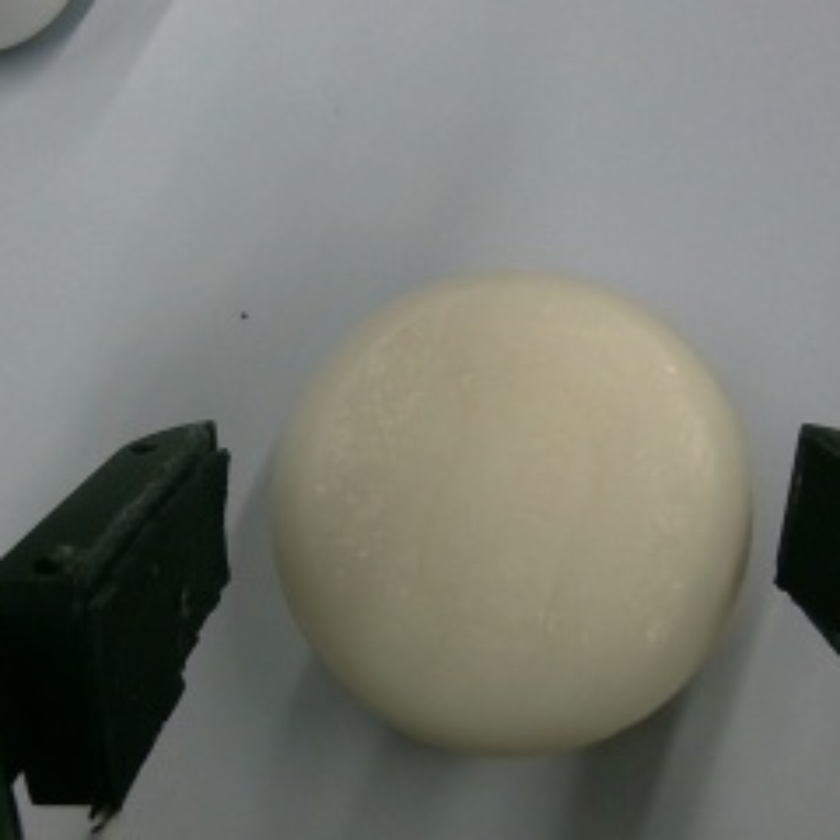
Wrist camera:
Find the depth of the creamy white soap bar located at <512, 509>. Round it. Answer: 4 inches
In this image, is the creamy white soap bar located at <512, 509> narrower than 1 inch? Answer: No
